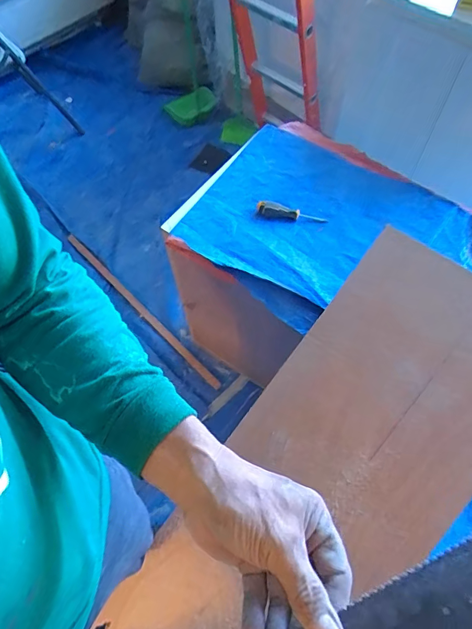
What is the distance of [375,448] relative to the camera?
731mm

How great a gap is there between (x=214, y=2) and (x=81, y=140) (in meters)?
0.84

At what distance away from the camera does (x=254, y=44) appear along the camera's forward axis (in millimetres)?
1509

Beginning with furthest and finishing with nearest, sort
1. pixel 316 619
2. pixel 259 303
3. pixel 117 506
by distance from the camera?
pixel 259 303 → pixel 117 506 → pixel 316 619

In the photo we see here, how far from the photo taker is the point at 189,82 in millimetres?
2142

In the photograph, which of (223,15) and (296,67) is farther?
(223,15)

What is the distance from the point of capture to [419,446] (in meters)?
0.70

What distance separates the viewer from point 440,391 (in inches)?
27.93

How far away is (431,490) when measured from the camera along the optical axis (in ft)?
2.27

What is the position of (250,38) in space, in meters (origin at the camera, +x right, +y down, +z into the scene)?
(0.053, -0.981, 1.479)

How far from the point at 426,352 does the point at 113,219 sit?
5.148 ft

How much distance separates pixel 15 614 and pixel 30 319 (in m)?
0.21

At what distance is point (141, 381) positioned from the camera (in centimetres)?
33.8

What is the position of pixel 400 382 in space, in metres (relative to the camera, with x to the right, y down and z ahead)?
(0.291, 0.120, 0.734)

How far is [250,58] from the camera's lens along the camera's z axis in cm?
160.5

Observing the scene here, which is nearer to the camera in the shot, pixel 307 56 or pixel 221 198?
pixel 221 198

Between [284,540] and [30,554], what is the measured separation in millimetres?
185

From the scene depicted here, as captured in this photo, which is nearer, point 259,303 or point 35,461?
point 35,461

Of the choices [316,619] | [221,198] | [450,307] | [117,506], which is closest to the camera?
[316,619]

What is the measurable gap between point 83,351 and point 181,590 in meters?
0.65

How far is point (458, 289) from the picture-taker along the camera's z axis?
0.71 m

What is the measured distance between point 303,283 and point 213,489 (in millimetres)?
622

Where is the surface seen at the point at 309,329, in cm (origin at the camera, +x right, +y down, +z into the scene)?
(14.3, 3.0, 81.1)
